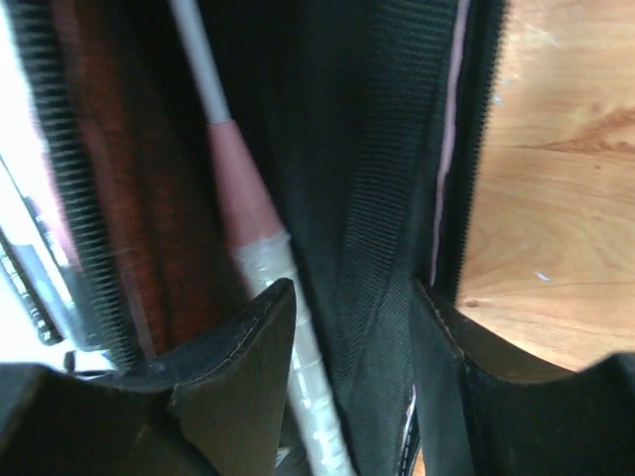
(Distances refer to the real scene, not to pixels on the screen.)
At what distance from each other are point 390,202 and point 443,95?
0.04 meters

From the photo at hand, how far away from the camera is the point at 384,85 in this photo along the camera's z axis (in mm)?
118

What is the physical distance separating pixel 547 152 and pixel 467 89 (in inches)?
1.01

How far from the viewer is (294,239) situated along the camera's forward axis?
0.539 ft

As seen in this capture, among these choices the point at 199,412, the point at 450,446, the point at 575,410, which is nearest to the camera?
the point at 575,410

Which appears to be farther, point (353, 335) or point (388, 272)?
point (353, 335)

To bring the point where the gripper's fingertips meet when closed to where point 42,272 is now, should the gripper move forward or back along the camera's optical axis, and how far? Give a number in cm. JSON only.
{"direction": "forward", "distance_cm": 9.1}

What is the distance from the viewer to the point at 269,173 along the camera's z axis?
0.501 feet

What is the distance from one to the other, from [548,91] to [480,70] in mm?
17

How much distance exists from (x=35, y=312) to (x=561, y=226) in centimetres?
48.9

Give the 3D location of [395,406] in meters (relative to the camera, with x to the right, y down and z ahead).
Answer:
(0.033, 0.070, 0.174)

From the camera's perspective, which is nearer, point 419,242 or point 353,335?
point 419,242

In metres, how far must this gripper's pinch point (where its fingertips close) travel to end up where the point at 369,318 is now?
0.02

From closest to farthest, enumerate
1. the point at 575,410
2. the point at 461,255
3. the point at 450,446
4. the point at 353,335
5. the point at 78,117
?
the point at 575,410 → the point at 450,446 → the point at 78,117 → the point at 461,255 → the point at 353,335

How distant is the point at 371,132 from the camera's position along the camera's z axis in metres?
0.13

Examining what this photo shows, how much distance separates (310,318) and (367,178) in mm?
73

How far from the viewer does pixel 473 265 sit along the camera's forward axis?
13.3cm

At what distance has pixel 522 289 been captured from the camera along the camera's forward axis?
125 millimetres

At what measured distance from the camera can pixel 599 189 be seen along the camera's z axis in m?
0.10

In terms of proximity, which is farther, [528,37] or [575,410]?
[528,37]

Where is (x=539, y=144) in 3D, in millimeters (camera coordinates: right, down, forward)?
(56, -24, 103)

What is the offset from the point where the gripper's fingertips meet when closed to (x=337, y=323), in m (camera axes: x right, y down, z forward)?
(0.002, 0.018, 0.025)

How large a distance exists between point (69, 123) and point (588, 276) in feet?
0.45

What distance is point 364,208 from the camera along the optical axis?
141 millimetres

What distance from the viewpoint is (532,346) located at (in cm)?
13.2

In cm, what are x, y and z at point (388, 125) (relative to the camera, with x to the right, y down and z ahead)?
(2.1, -3.3, 12.2)

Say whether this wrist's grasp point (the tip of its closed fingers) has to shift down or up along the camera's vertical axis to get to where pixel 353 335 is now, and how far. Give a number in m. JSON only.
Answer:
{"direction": "down", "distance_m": 0.022}
